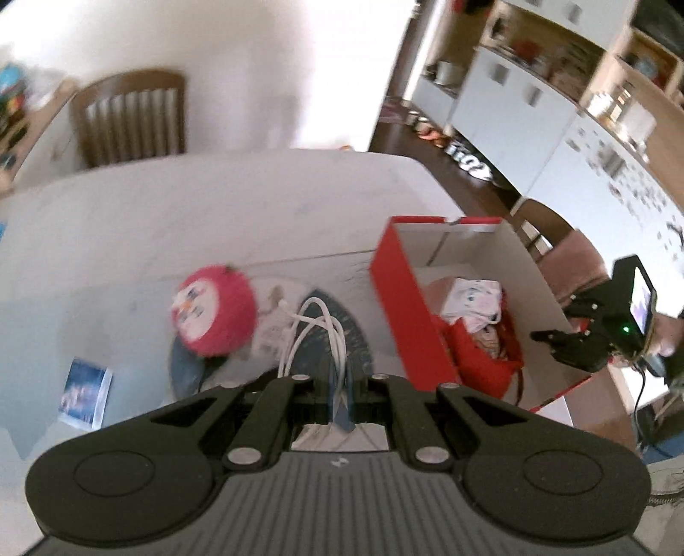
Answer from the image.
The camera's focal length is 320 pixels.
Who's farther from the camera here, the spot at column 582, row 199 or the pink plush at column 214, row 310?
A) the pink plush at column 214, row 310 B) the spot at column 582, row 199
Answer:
B)
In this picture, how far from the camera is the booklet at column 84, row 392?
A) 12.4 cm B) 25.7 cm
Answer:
B)
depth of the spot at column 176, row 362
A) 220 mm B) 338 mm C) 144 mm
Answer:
B)
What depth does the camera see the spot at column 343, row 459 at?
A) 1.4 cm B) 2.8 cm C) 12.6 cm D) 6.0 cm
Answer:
D)
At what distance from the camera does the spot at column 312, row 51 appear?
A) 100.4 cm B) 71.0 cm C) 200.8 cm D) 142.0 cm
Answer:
A)
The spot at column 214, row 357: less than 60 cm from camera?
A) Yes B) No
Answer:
A)
